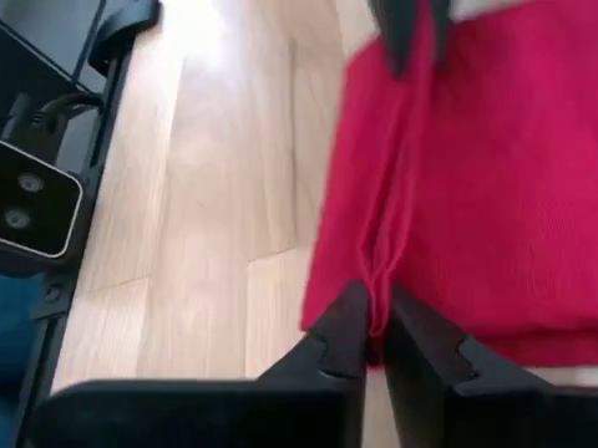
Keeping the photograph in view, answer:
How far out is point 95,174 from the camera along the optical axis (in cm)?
21.4

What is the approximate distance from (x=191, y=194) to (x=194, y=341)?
64 millimetres

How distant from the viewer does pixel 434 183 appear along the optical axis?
4.68 inches

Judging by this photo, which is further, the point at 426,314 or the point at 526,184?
the point at 526,184

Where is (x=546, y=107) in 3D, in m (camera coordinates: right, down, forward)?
(0.072, -0.034, 0.112)

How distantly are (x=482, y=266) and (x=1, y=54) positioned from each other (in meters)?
2.195

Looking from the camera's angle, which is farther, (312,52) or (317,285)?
(312,52)

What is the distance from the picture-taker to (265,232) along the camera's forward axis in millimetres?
150

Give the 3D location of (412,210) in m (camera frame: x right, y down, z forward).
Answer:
(0.034, -0.004, 0.117)

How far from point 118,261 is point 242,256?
6.5 centimetres

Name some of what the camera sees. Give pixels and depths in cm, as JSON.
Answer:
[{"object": "towel", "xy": [561, 174], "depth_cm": 10.3}]

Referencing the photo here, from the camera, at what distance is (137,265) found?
17.5 cm

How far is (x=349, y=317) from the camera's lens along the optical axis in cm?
8.0

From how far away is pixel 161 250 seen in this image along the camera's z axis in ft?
0.566

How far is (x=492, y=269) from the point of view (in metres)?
0.101

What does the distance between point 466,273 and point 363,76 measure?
81 millimetres

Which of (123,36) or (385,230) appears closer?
(385,230)

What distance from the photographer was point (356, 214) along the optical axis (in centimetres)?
12.4
